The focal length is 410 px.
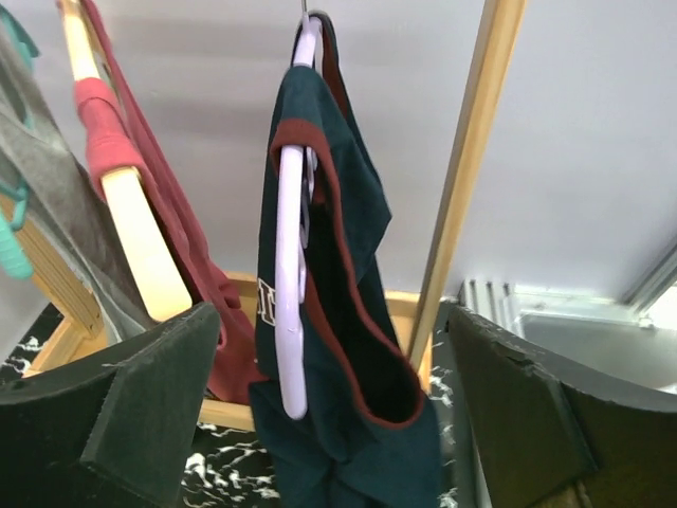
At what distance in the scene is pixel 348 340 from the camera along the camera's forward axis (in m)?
0.338

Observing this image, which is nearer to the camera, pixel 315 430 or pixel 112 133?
pixel 112 133

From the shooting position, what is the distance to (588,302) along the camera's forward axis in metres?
0.717

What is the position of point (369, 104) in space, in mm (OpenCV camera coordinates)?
(38, -195, 522)

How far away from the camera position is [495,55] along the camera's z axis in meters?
0.253

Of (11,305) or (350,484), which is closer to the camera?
(350,484)

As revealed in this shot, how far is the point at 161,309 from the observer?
0.831 ft

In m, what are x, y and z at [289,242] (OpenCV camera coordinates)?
(-0.026, -0.008, 0.211)

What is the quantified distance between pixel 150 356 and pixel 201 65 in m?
0.508

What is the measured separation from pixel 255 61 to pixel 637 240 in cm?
61.6

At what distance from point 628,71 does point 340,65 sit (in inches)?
12.87

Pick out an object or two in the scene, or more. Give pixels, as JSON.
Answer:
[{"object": "pale wooden hanger", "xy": [143, 245]}, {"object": "lavender plastic hanger", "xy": [288, 318]}]

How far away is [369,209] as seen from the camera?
32.9 centimetres

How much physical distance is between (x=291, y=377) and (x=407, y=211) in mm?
468

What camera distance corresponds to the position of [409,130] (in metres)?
0.542

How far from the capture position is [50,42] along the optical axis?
0.509 meters

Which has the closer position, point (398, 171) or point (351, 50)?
point (351, 50)

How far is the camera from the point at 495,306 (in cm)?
71.3
